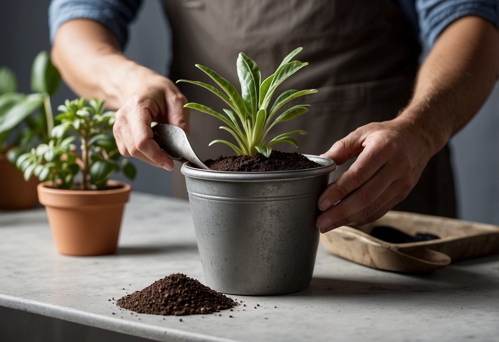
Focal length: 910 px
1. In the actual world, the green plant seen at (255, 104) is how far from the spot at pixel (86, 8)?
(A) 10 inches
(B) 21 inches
(B) 21 inches
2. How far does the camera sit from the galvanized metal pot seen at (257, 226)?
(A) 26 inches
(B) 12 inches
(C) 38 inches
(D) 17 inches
(C) 38 inches
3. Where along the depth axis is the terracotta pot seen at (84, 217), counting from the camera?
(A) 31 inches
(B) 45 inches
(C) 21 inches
(B) 45 inches
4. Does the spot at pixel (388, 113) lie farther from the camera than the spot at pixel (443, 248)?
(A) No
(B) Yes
(B) Yes
